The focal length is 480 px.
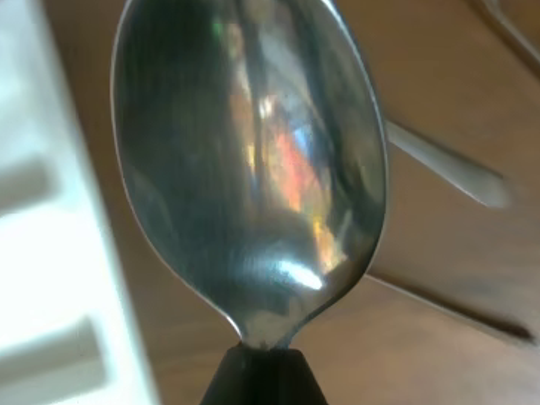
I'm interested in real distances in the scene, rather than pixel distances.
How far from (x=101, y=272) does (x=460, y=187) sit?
0.729 feet

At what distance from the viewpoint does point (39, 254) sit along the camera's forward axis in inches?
12.24

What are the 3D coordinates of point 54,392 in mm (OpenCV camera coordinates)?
(-137, 120, 302)

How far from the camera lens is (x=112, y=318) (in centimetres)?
29.9

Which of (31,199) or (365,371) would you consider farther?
(31,199)

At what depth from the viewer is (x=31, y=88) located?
1.037ft

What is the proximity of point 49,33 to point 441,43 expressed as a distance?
9.85 inches

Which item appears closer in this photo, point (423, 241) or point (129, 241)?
point (423, 241)

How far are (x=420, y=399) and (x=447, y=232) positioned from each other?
0.095 metres

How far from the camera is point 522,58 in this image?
0.272m

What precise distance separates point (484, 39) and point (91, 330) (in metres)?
0.294

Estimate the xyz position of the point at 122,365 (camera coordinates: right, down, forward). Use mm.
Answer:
(-91, 101, 297)

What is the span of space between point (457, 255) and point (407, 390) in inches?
3.19

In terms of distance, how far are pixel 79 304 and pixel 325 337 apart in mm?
156

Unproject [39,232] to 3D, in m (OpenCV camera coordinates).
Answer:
(-0.150, 0.019, 0.310)

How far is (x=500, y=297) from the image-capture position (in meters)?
0.268

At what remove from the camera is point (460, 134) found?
27.5cm

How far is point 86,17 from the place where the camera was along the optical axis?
31.2 cm

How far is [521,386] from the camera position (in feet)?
0.868

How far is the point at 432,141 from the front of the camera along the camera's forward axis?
0.908 ft

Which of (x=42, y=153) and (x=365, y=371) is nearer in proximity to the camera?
(x=365, y=371)
